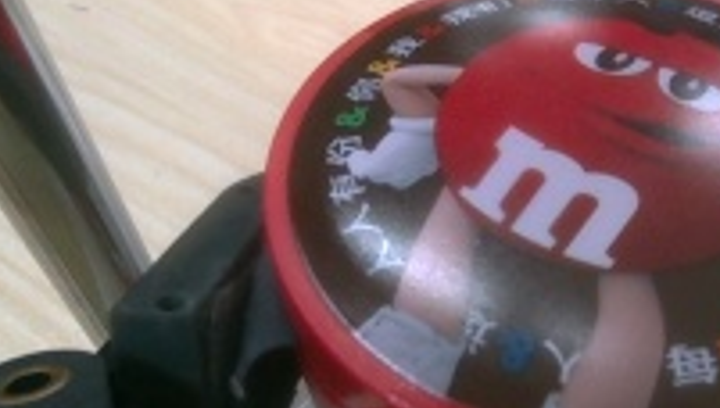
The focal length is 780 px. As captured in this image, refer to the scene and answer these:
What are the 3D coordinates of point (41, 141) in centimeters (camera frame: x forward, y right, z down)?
(9.7, -3.6, -0.7)

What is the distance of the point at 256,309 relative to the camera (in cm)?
8.0

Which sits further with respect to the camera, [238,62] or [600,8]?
[238,62]

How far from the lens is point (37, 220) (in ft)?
0.347

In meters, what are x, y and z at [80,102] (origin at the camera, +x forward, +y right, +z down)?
(0.304, -0.099, -0.038)

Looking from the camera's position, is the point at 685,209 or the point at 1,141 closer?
the point at 685,209

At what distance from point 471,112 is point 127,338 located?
0.125 ft

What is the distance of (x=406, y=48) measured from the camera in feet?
0.289

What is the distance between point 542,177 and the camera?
0.239 feet

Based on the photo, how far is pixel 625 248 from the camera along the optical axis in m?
0.066

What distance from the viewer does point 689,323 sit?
0.061 m

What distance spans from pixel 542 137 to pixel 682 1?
1.29 inches

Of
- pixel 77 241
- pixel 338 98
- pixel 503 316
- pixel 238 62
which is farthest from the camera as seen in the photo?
pixel 238 62

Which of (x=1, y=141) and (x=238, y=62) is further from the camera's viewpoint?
(x=238, y=62)

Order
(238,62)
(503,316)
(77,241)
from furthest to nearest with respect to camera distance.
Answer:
1. (238,62)
2. (77,241)
3. (503,316)

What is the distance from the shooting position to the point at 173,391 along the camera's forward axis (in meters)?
0.070

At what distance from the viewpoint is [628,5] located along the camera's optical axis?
0.300 ft

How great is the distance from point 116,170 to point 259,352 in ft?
0.715

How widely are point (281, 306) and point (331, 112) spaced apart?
20 millimetres

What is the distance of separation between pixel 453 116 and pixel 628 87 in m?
0.020

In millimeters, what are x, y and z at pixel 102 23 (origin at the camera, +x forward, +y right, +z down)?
(334, -102, -74)

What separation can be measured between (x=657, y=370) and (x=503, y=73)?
3.8 cm

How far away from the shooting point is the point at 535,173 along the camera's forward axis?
7.3 cm
